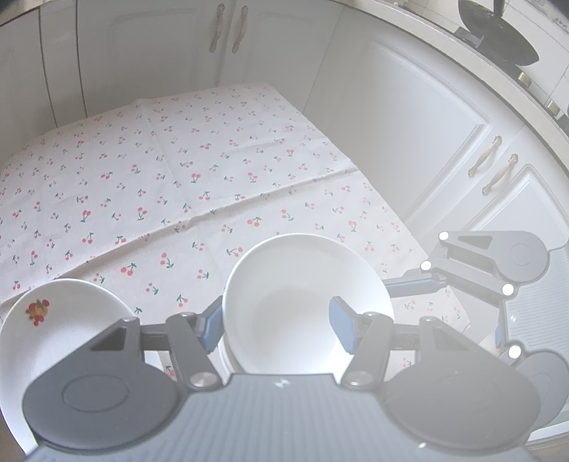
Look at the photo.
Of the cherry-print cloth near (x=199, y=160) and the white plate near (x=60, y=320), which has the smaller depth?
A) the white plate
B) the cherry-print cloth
A
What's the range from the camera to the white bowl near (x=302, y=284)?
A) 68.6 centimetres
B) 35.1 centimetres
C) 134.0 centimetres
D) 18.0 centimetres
D
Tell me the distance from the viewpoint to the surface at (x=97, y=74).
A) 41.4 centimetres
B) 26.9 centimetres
A
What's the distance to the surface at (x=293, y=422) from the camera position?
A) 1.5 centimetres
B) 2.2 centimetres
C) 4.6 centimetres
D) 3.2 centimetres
C
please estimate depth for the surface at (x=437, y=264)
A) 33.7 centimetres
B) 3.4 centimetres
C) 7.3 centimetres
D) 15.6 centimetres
D
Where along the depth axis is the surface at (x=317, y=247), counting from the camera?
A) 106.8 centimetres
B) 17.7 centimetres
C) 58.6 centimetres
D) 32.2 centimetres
B
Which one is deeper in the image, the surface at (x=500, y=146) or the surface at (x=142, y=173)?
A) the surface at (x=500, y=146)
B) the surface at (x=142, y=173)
A
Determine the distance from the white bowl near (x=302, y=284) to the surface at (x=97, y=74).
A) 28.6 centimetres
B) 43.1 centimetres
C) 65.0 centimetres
C
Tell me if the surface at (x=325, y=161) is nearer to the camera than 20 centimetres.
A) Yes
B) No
B
